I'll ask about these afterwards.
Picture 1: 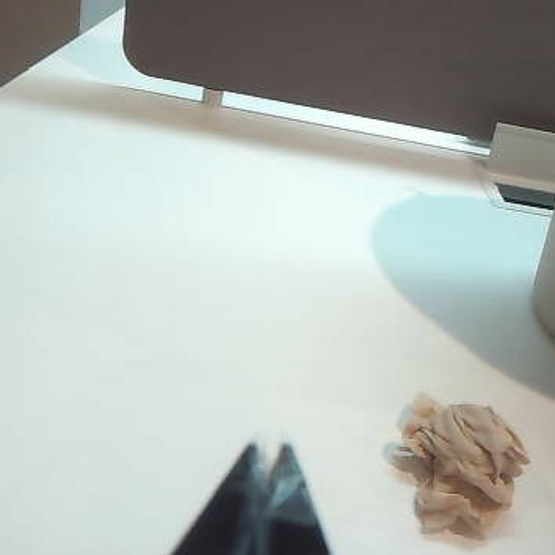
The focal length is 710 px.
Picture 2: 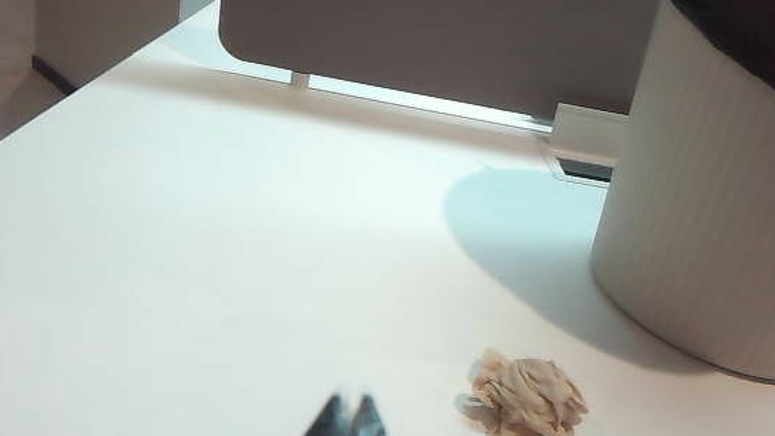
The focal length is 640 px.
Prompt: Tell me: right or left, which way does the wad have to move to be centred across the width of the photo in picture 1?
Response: Left.

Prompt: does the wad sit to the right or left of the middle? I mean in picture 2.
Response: Right.

